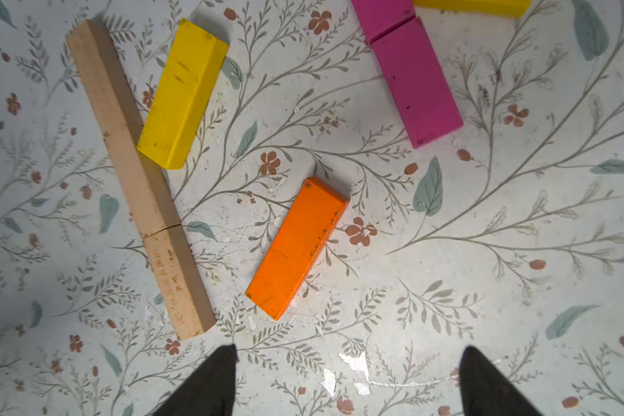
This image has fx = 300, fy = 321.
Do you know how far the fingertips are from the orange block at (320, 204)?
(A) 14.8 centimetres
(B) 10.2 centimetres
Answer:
B
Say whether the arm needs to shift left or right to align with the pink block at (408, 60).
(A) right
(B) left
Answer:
A
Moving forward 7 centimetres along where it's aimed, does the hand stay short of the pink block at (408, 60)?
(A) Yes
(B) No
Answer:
A
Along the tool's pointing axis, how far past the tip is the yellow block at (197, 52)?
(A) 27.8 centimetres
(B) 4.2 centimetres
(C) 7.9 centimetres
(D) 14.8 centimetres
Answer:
D
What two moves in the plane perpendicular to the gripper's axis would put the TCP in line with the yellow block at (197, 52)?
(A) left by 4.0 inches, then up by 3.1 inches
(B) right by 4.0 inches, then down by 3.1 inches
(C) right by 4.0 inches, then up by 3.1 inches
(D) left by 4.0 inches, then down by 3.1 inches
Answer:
A
